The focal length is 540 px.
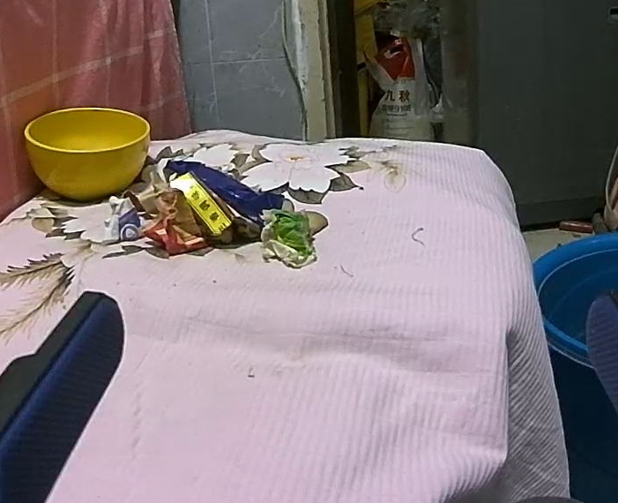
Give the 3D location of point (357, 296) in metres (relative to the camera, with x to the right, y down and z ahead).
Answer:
(0.030, 0.029, 0.338)

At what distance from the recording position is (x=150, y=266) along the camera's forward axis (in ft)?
1.254

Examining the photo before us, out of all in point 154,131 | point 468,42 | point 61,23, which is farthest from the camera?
point 468,42

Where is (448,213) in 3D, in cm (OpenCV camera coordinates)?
(10.8, -2.8, 41.4)

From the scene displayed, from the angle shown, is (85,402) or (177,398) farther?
(177,398)

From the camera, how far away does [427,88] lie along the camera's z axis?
1.802 m

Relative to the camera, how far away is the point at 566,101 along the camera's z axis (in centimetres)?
122.7

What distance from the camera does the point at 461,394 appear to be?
285 mm

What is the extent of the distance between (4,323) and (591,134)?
1.367 m

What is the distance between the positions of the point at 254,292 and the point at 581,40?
119.4cm

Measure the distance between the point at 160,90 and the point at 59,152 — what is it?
362 millimetres

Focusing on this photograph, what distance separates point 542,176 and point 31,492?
144.4cm

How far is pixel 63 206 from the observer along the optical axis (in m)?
0.507

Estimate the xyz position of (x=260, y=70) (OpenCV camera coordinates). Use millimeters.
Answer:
(-90, -323, 935)

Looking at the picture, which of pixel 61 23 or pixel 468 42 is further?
pixel 468 42

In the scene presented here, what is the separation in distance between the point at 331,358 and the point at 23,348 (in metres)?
0.201

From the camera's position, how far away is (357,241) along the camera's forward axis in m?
0.401

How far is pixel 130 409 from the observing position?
10.84 inches

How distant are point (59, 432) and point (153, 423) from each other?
0.193 metres

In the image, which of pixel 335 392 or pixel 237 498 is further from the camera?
pixel 335 392

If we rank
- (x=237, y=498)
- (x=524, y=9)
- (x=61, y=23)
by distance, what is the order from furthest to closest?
1. (x=524, y=9)
2. (x=61, y=23)
3. (x=237, y=498)

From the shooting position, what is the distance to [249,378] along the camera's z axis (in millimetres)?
297

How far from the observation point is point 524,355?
31.3 cm
